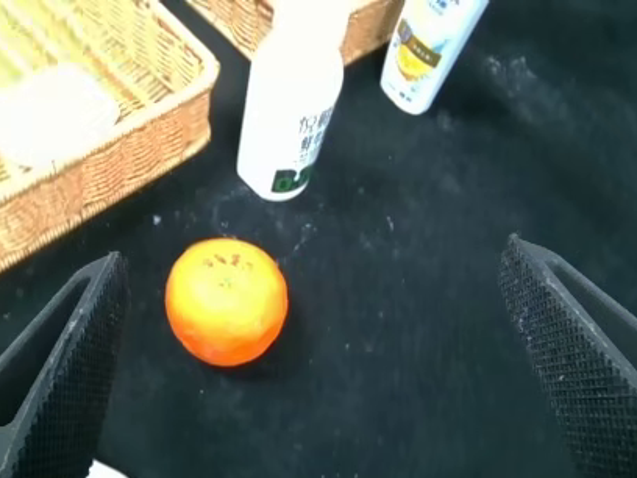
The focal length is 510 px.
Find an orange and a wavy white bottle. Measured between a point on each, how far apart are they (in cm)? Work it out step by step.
Orange: at (225, 291), depth ≈ 27.3 cm
Wavy white bottle: at (298, 67), depth ≈ 29.6 cm
Difference across the image ≈ 13.7 cm
Depth difference = 29.6 - 27.3 = 2.3 cm
Distance = √(difference across the image² + depth difference²) = √(13.7² + 2.3²) = 13.9 cm
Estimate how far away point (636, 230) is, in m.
0.432
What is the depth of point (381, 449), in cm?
31.4
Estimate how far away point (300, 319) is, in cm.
34.7
